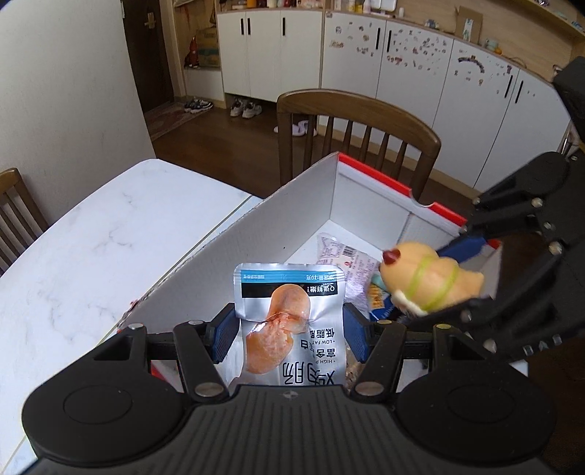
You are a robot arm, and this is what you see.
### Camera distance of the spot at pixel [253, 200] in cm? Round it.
40 cm

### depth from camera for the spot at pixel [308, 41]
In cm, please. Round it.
148 cm

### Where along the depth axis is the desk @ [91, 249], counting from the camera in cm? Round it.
34 cm

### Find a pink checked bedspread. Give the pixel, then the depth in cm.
not in view

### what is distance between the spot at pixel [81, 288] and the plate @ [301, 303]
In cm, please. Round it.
not found

